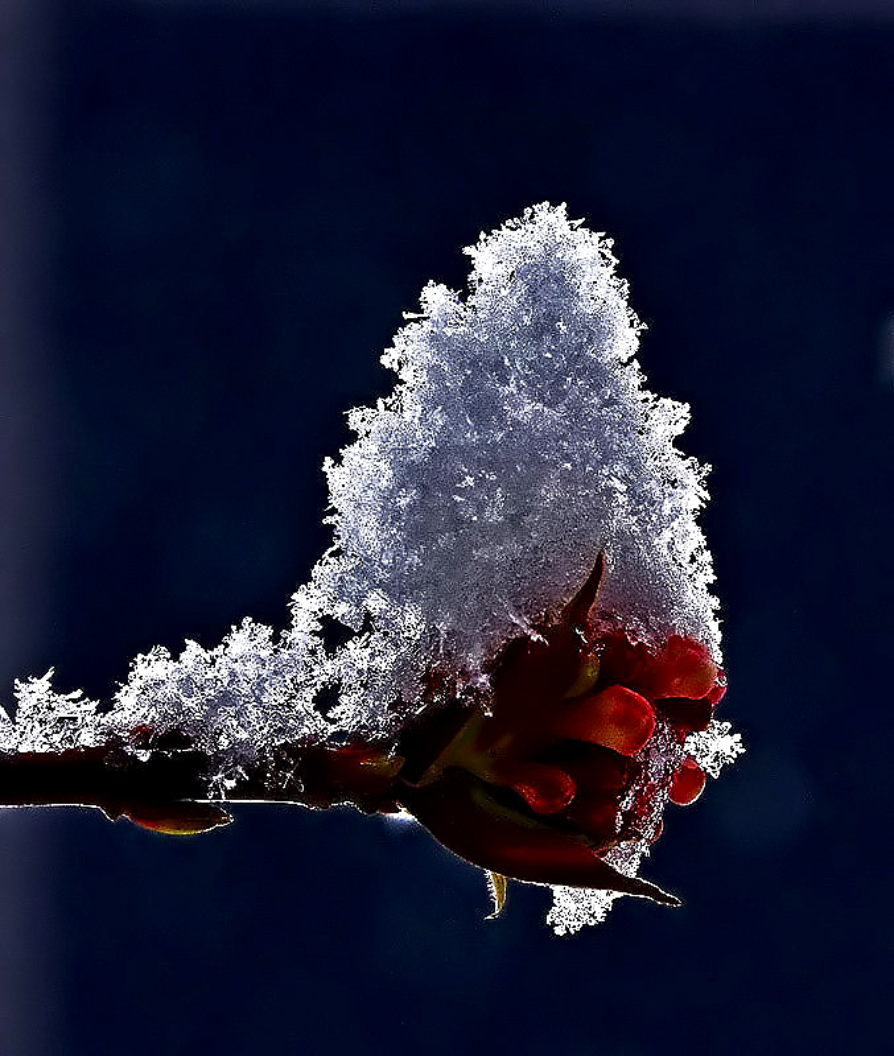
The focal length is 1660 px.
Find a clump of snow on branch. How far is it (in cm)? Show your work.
Pixel: (511, 474)
Edges: (388, 727), (606, 240)
Apparent size = sqrt((606 - 388)^2 + (727 - 240)^2) = 534 px
Actual size: about 3.1 cm
Depth = focal length * actual size / apparent size = 1660 * 3.1 / 534 = 9.6 cm
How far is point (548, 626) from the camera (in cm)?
9.3
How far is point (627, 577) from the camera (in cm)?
9.7
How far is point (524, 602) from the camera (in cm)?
9.4
